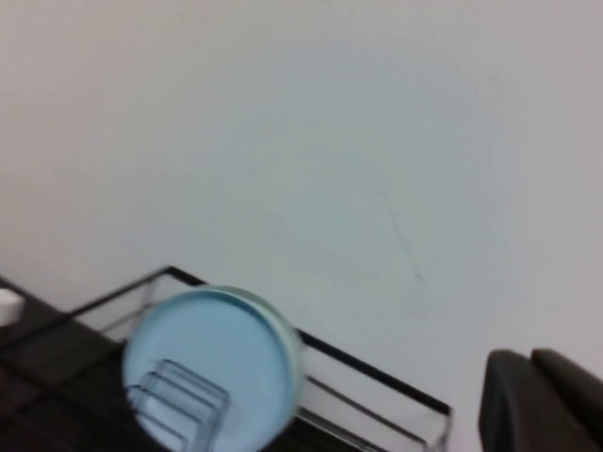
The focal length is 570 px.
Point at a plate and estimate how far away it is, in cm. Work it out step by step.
Pixel: (212, 371)
Edge pixels: (122, 369), (300, 369)
Apparent size = 300 - 122 = 178 px
Real size ≈ 20.6 cm
Depth = focal length × real size / apparent size = 570 × 20.6 / 178 = 66.0 cm
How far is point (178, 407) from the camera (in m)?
0.65
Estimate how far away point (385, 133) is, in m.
0.66
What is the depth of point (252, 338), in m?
0.63
